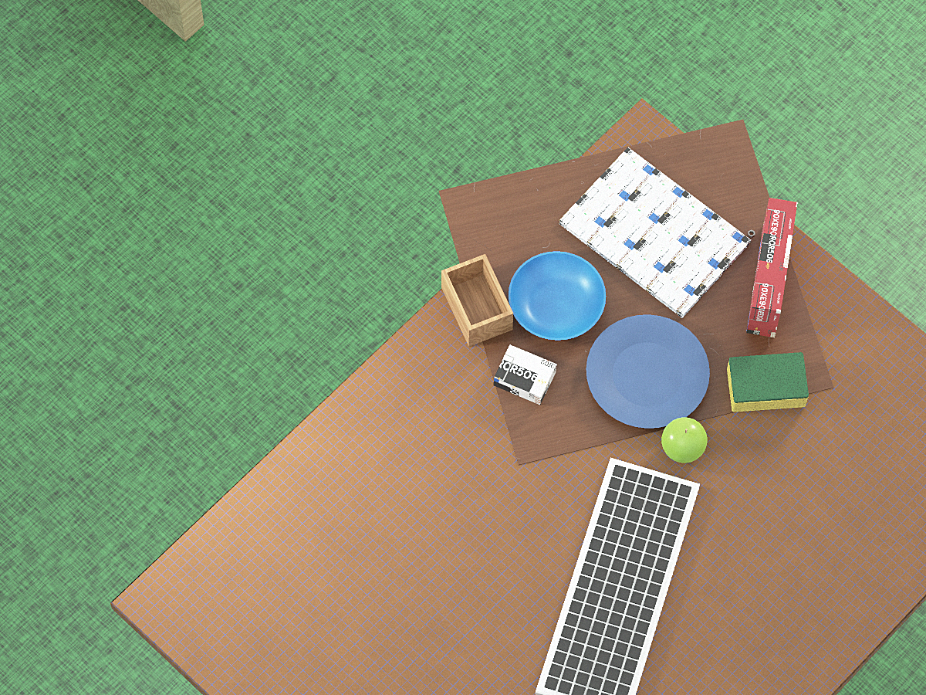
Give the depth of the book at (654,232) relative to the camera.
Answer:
4.5 meters
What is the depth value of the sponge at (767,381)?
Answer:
4.4 meters
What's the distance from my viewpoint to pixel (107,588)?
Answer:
5.3 meters
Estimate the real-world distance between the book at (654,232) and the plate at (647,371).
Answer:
0.2 meters
